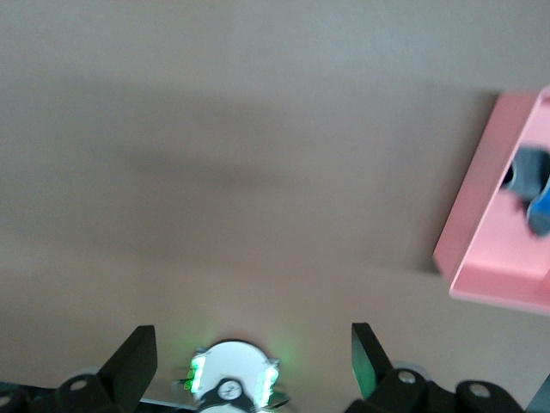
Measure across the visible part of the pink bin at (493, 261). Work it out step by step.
Real size ≈ 30.2 cm
Edge pixels: (491, 114), (491, 304)
Size in pixels = 304 − 114 = 190 px
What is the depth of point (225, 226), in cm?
61.5
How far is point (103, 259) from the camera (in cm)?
65.5
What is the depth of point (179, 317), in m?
0.704
